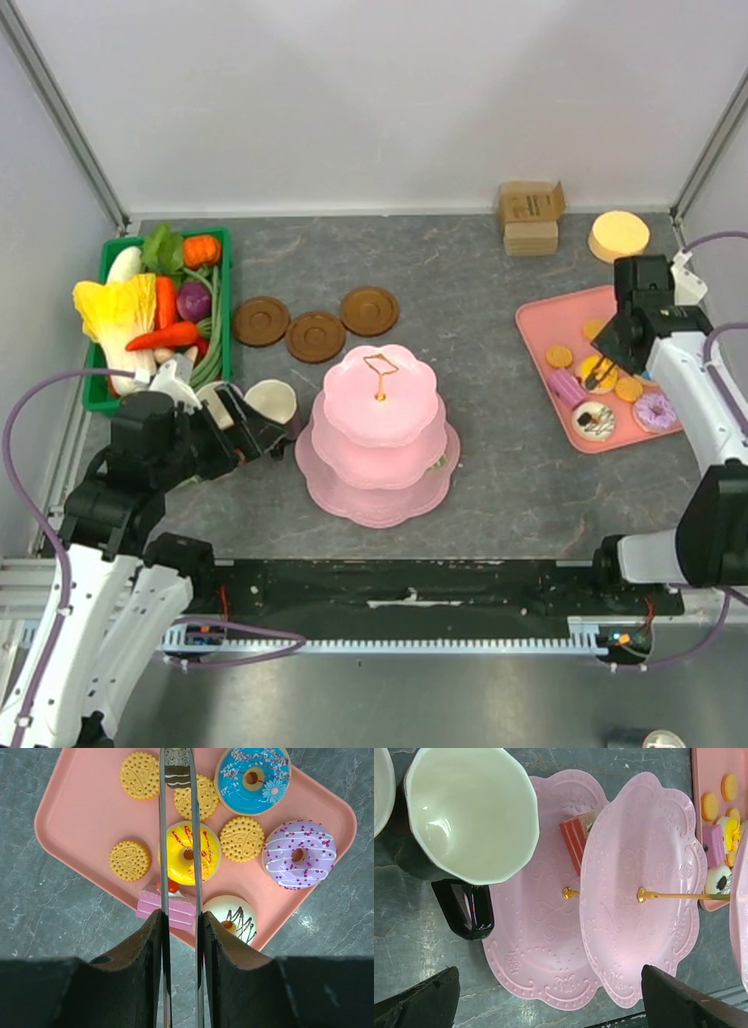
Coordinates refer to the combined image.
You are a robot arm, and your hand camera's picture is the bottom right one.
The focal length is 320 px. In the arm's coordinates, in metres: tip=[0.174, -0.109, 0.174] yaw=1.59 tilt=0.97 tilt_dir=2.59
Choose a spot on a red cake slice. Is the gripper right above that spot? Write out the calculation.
Red cake slice: pixel (574, 840)
Where the gripper would land: (431, 939)
Offset right in the image ≈ 0.146 m
Offset up in the image ≈ 0.098 m
Image right, in the arm's axes = (cos(yaw), sin(yaw)) = (cos(1.59), sin(1.59)) = (-0.019, 1.000)
Image up, in the arm's axes = (-sin(yaw), cos(yaw)) = (-1.000, -0.019)
Move = offset right × image right + offset up × image up = 0.146 × (-0.019, 1.000) + 0.098 × (-1.000, -0.019) = (-0.101, 0.144) m
New position = tip + move = (0.174, -0.109) + (-0.101, 0.144) = (0.073, 0.035) m
Length of the move = √((-0.101)² + 0.144²) = 0.176 m
Lined up (within 0.02 m)? 0.176 ≥ 0.02, so no
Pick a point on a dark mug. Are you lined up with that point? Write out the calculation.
Dark mug: pixel (471, 810)
Where the gripper would land: (431, 939)
Offset right in the image ≈ 0.013 m
Offset up in the image ≈ 0.100 m
Image right, in the arm's axes = (cos(yaw), sin(yaw)) = (cos(1.59), sin(1.59)) = (-0.019, 1.000)
Image up, in the arm's axes = (-sin(yaw), cos(yaw)) = (-1.000, -0.019)
Move = offset right × image right + offset up × image up = 0.013 × (-0.019, 1.000) + 0.100 × (-1.000, -0.019) = (-0.100, 0.011) m
New position = tip + move = (0.174, -0.109) + (-0.100, 0.011) = (0.074, -0.098) m
Length of the move = √((-0.100)² + 0.011²) = 0.101 m
Lined up (within 0.02 m)? 0.101 ≥ 0.02, so no
